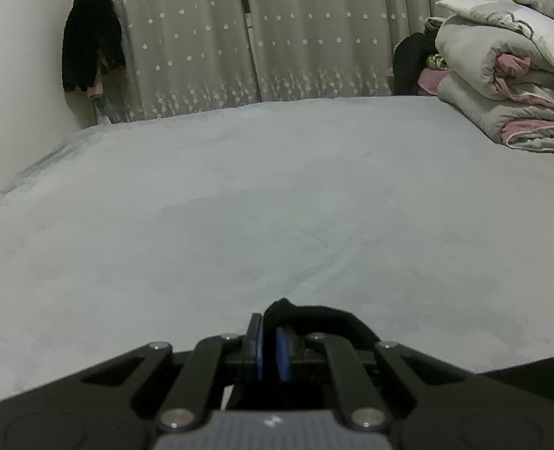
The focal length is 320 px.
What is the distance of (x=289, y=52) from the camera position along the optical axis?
1970mm

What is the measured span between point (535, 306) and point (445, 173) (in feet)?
0.99

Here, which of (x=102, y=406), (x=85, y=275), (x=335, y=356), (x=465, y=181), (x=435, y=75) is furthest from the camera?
(x=435, y=75)

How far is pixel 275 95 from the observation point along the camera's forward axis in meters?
2.12

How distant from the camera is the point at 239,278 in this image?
1.012 ft

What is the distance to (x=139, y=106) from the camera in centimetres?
217.6

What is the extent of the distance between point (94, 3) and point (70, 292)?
2.37 metres

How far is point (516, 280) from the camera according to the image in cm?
25.0

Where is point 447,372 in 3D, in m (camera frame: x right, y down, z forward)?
(0.048, 0.040, 0.075)

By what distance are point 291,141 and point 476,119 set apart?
502 mm

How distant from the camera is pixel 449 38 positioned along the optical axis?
2.594 ft

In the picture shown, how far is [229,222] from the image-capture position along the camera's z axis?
0.41 meters

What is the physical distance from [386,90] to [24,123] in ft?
7.76

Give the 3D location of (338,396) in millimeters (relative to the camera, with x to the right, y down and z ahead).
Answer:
(14, 39, 66)

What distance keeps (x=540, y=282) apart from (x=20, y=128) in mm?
2282

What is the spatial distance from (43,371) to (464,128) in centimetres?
92.8

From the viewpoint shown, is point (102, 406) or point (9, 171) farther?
point (9, 171)

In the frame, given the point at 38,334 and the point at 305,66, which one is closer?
the point at 38,334

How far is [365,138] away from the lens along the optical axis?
25.86 inches

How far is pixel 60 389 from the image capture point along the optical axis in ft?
0.19

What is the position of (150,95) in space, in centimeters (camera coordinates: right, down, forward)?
(-92.1, -96.4, 212.9)

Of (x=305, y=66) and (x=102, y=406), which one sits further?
(x=305, y=66)

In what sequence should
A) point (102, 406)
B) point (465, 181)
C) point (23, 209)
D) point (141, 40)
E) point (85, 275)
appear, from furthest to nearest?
point (141, 40) → point (23, 209) → point (465, 181) → point (85, 275) → point (102, 406)
